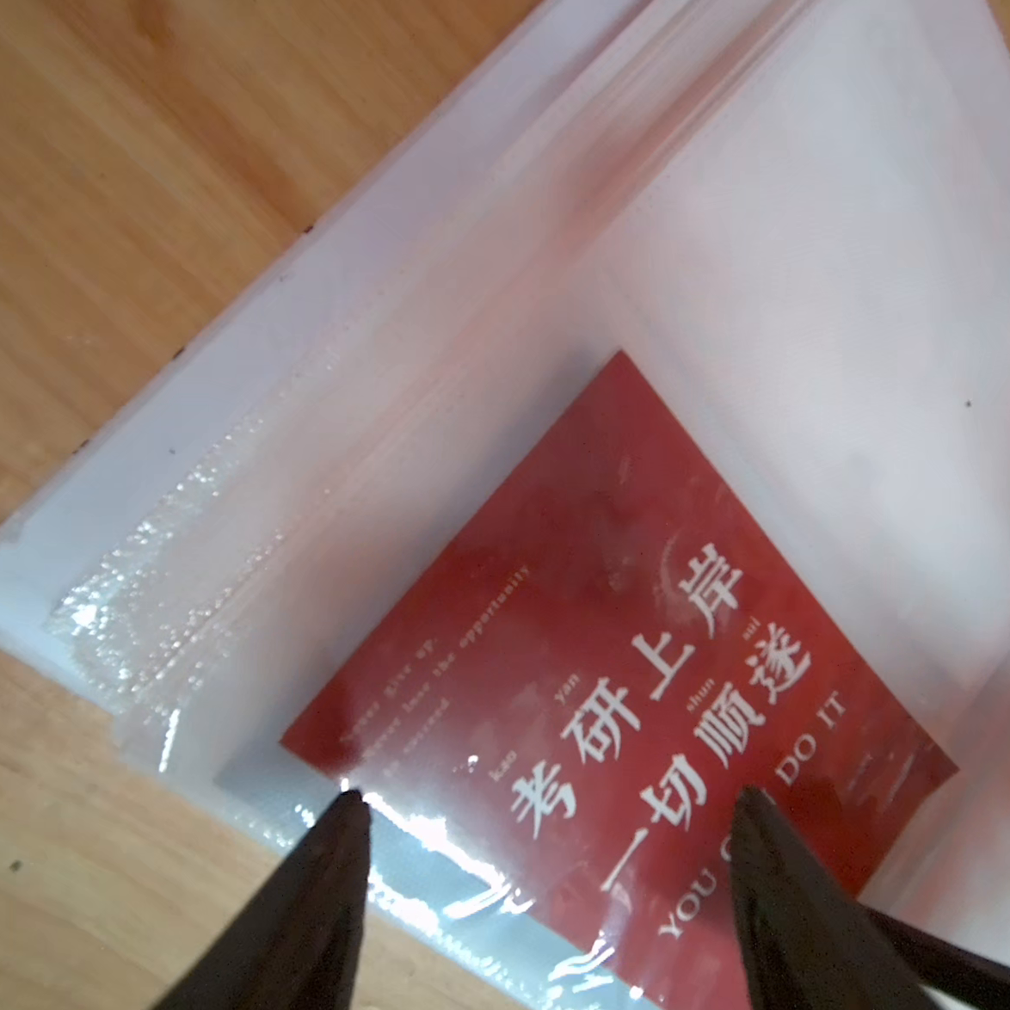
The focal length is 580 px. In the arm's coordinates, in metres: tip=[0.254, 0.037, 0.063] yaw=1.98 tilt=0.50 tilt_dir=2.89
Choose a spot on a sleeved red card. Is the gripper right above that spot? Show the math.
Sleeved red card: pixel (611, 668)
Where the gripper would land: (496, 736)
Error right in the picture ≈ 0.027 m
Error up in the picture ≈ 0.011 m
Picture right, in the arm's axes = (cos(yaw), sin(yaw)) = (cos(1.98), sin(1.98)) = (-0.398, 0.917)
Picture up, in the arm's axes = (-sin(yaw), cos(yaw)) = (-0.917, -0.398)
Move = error right × picture right + error up × picture up = 0.027 × (-0.398, 0.917) + 0.011 × (-0.917, -0.398) = (-0.021, 0.020) m
Goal = tip + move = (0.254, 0.037) + (-0.021, 0.020) = (0.233, 0.057) m
Length of the move = √((-0.021)² + 0.020²) = 0.029 m
Lined up (within 0.02 m)? 0.029 ≥ 0.02, so no
